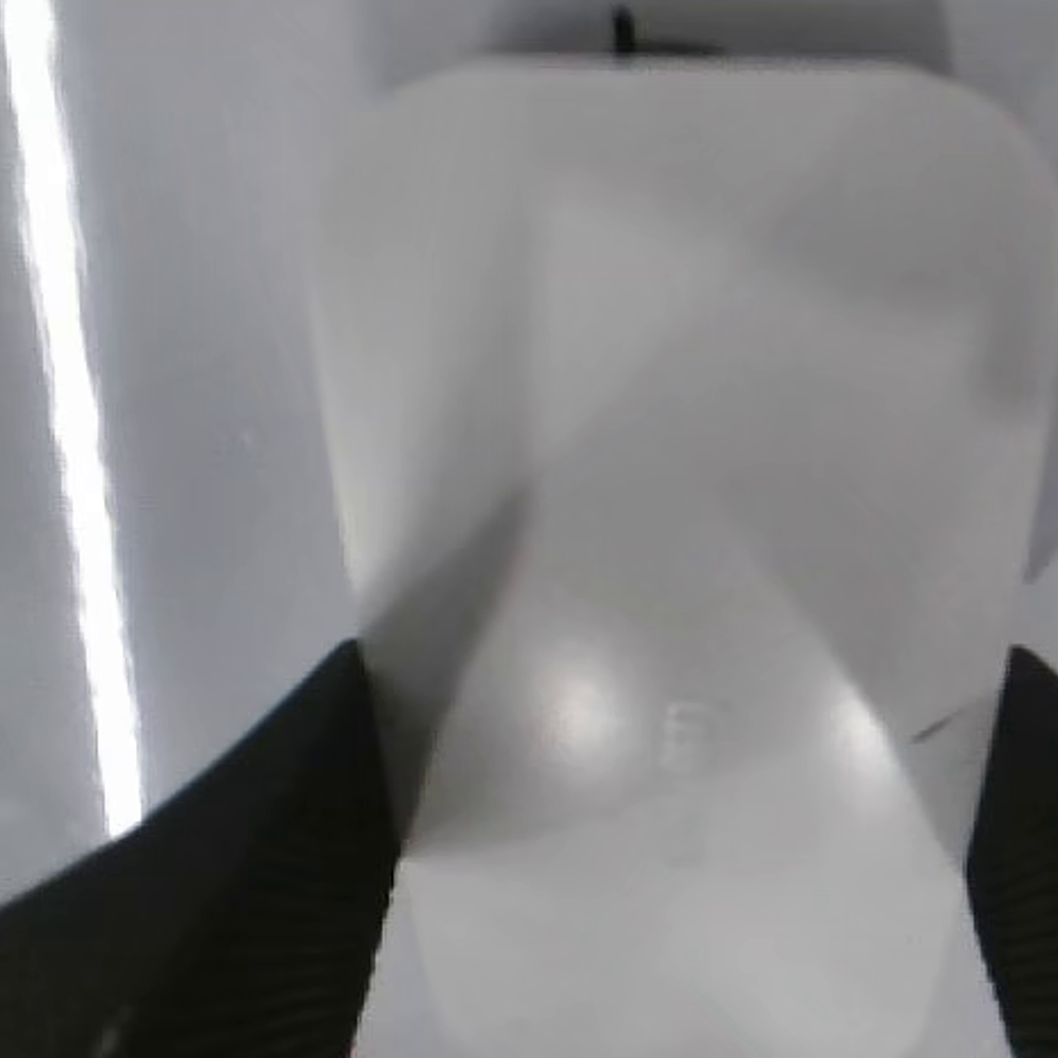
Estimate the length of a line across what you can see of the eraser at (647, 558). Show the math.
Real span: about 6.1 cm
Edge pixels: (346, 558), (1022, 558)
Span in the image = 1022 - 346 = 676 px
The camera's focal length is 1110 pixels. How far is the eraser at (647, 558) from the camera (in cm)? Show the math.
Distance = focal length * real span / span in the image = 1110 * 6.1 / 676 = 10.0 cm
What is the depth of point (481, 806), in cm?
11.3
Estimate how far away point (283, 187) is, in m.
0.113
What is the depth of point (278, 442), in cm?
12.9
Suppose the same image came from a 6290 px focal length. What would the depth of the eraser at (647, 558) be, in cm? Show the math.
Distance = focal length * real span / span in the image = 6290 * 6.1 / 676 = 56.8 cm
